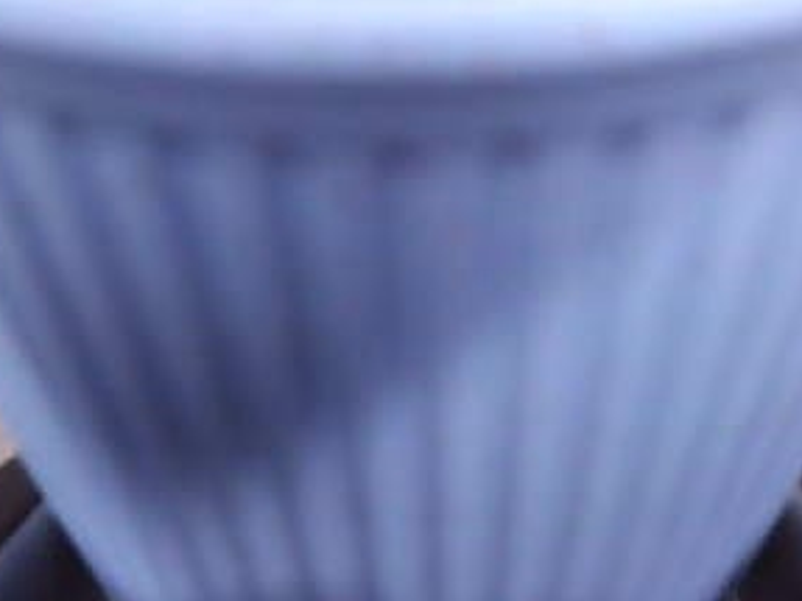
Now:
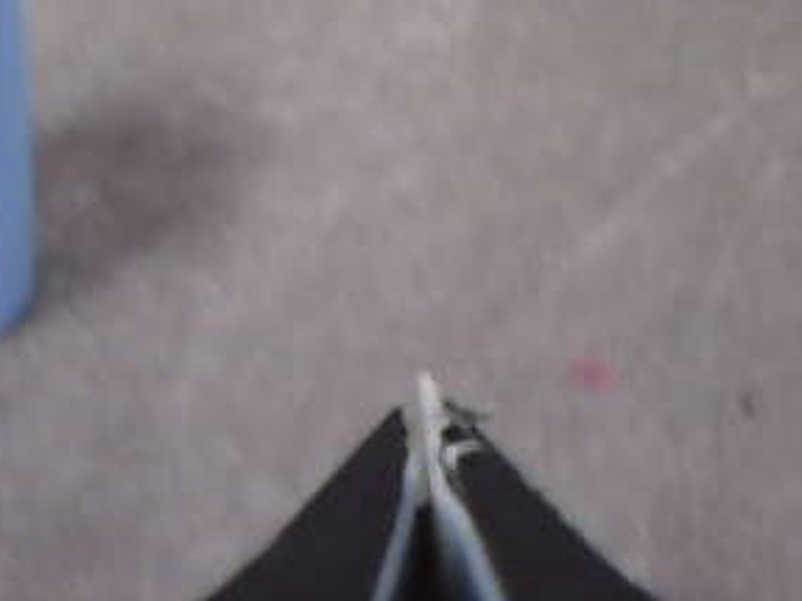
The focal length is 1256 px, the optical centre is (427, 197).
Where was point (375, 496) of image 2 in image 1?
on the gripper
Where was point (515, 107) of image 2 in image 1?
out of view
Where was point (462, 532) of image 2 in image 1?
on the gripper
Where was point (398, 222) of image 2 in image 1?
out of view
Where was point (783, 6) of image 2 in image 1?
out of view
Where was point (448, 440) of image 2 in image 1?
on the gripper
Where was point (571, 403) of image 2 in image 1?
out of view
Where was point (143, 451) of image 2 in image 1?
out of view
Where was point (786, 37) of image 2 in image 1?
out of view
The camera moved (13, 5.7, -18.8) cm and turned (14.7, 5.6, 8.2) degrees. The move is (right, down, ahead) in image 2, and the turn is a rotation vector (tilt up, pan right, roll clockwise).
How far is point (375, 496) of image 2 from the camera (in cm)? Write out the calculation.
In image 1: it moves with the camera, so can't triangulate
Depth ~ 10.7 cm
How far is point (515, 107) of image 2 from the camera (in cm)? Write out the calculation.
In image 1: out of view, so can't triangulate
Depth ~ 40.0 cm
